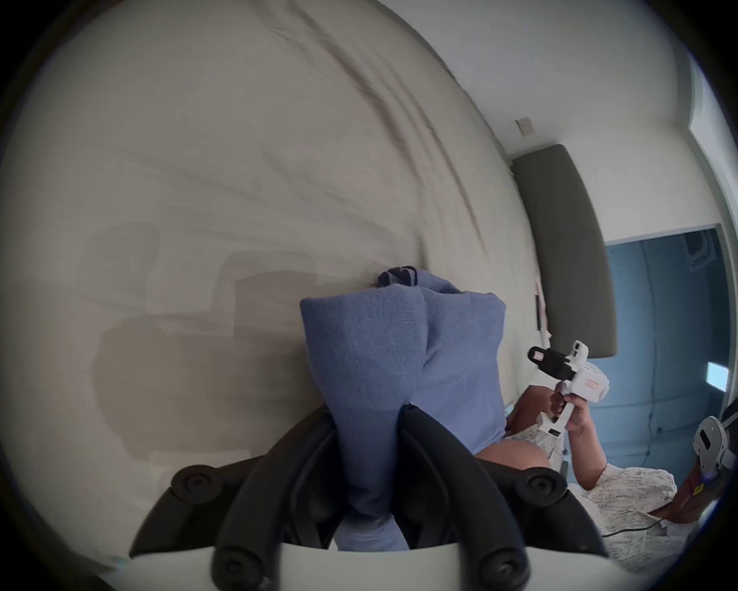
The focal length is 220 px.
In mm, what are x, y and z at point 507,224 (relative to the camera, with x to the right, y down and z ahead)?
(407, -210, 563)

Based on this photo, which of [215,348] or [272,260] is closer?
[215,348]

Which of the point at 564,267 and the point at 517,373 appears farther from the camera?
the point at 564,267

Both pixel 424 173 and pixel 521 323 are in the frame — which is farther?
pixel 521 323

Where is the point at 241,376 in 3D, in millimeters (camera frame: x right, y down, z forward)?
(-62, 40, 94)

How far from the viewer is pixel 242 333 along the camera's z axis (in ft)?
0.320

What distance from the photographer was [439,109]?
0.363 m

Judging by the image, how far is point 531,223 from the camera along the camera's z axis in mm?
1189

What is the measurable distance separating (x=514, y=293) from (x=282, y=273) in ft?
1.815

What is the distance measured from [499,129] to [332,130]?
64.79 inches

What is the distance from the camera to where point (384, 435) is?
0.073 metres

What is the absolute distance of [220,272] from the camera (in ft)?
0.304

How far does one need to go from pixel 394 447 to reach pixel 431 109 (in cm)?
50.3

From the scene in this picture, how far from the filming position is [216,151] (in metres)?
0.090

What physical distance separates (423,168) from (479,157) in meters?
0.429

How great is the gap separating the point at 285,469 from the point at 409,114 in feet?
1.248

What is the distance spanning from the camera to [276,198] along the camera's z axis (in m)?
0.114

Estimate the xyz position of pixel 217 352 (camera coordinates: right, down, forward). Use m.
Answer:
(-0.071, 0.027, 0.088)

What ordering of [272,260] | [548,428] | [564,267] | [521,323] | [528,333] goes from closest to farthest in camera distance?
1. [272,260]
2. [548,428]
3. [521,323]
4. [528,333]
5. [564,267]

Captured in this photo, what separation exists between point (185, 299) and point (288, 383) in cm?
6.8

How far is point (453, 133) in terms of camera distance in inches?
14.92

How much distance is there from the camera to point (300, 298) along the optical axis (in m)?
0.121

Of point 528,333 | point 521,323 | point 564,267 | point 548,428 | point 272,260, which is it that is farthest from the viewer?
point 564,267
